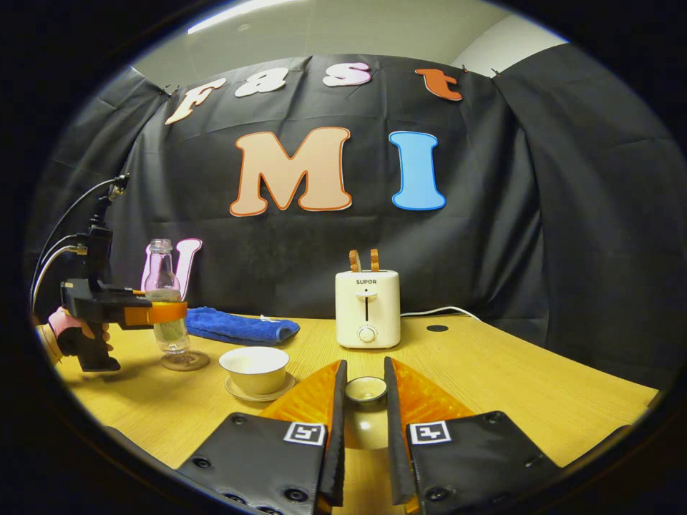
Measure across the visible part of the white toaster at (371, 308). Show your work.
True span ≈ 13.5 cm
Opposite edges: (336, 310), (399, 308)
Span in the image = √((399 - 336)² + (310 - 308)²) = 63 px
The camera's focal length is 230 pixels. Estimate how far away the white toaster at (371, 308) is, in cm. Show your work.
Distance from the camera = focal length × true span / span in the image = 230 × 13.5 / 63 = 49.3 cm
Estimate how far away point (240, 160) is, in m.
0.65
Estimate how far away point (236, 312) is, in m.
0.73
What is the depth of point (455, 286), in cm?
74.6
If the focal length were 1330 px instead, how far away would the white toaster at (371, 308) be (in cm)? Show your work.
Distance from the camera = focal length × true span / span in the image = 1330 × 13.5 / 63 = 285.0 cm
